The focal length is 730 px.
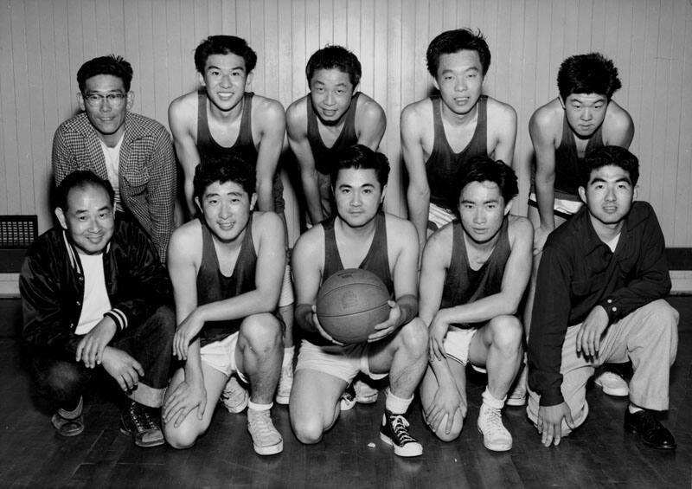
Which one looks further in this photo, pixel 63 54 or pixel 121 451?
pixel 63 54

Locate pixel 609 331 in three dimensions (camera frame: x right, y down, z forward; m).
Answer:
(1.27, 0.42, 3.53)

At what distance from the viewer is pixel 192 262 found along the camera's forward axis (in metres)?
3.39

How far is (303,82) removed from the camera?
6.14m

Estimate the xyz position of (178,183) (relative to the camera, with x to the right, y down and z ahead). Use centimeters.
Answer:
(-142, -51, 619)

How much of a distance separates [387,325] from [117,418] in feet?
5.03

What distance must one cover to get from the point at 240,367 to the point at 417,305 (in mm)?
896

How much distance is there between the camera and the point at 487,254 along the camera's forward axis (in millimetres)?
3469

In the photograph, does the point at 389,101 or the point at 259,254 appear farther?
the point at 389,101

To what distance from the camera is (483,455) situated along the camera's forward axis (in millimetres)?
3221

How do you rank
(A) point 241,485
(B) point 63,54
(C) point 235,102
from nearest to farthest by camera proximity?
(A) point 241,485
(C) point 235,102
(B) point 63,54

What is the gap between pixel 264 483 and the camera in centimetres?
297

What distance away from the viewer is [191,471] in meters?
3.08

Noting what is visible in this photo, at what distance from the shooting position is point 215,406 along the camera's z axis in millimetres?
3590

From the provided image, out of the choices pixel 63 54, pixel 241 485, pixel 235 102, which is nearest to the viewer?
pixel 241 485

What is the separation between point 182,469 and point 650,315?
2.22m

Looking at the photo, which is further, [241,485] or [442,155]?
[442,155]

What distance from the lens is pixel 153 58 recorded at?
19.9ft

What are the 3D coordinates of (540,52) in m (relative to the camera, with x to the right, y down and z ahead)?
(1.63, -1.61, 6.11)

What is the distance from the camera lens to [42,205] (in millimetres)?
6223

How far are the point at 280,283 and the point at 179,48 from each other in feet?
11.0

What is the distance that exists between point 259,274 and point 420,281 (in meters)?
0.77

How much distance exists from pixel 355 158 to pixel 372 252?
445 millimetres
